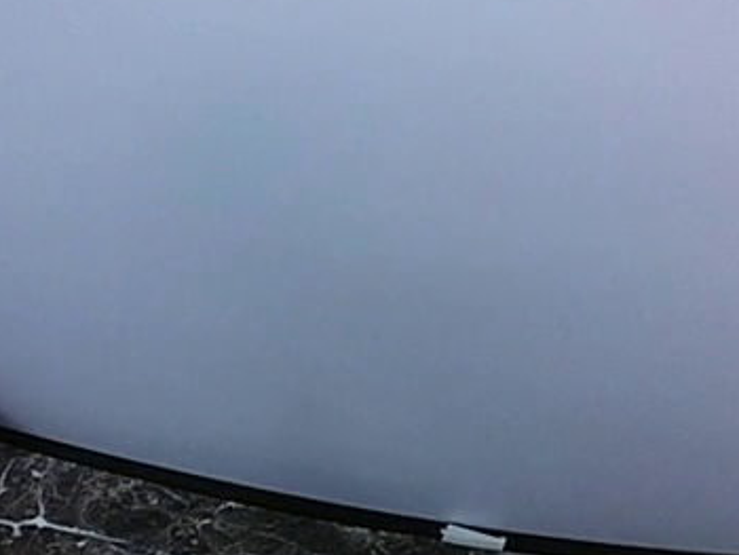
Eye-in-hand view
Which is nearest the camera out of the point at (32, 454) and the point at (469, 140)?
point at (469, 140)

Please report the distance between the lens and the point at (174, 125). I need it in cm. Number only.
51.9

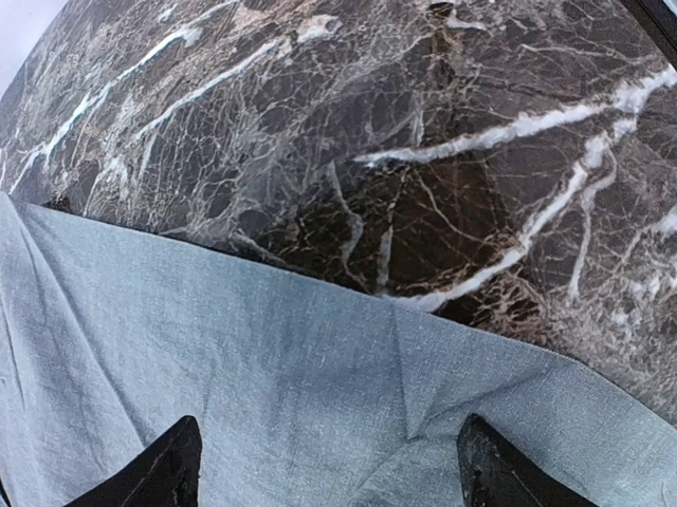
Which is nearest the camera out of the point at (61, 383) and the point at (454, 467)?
point at (454, 467)

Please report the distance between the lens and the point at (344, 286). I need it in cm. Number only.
11.0

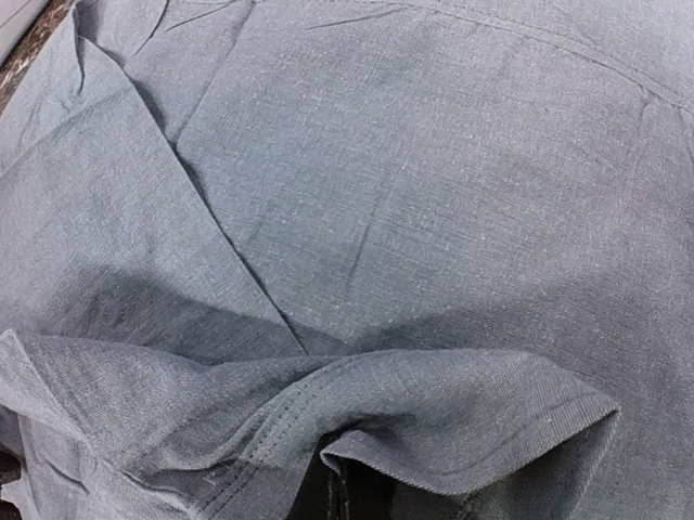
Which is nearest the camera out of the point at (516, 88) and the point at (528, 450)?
point at (528, 450)

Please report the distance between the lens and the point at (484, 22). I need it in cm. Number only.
11.4

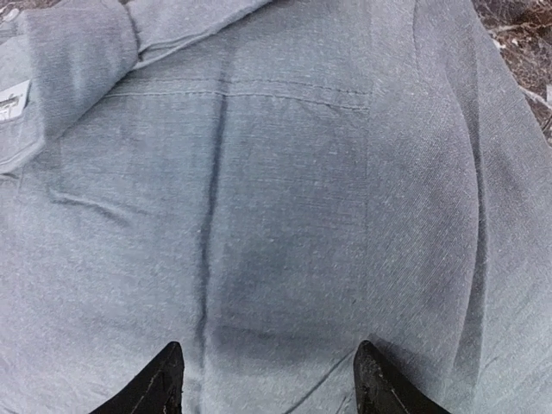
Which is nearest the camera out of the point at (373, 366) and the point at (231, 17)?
point at (373, 366)

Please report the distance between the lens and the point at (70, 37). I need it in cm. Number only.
8.9

